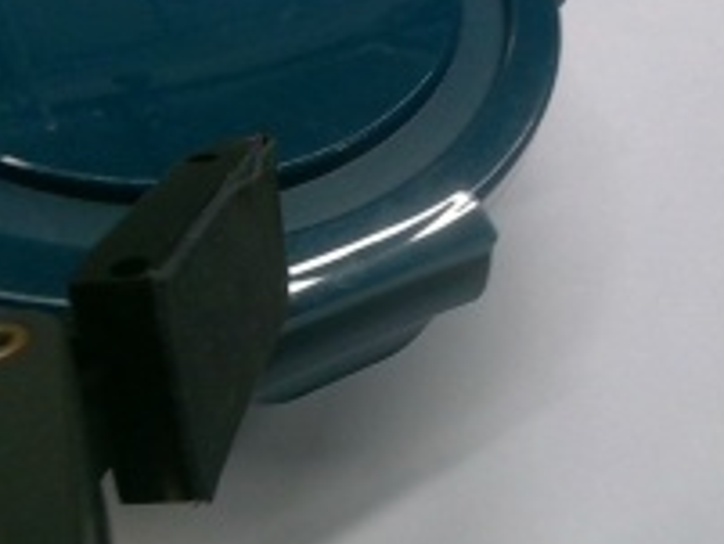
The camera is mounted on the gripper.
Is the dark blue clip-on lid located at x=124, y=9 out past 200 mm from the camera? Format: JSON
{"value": false}

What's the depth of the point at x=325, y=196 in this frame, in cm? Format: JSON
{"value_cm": 12.2}

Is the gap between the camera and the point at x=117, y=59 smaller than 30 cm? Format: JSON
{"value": true}

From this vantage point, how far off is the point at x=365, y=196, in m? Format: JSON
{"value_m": 0.131}

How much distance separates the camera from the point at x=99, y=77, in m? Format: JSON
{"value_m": 0.120}

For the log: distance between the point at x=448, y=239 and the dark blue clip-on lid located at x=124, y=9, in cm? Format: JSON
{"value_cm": 6.5}

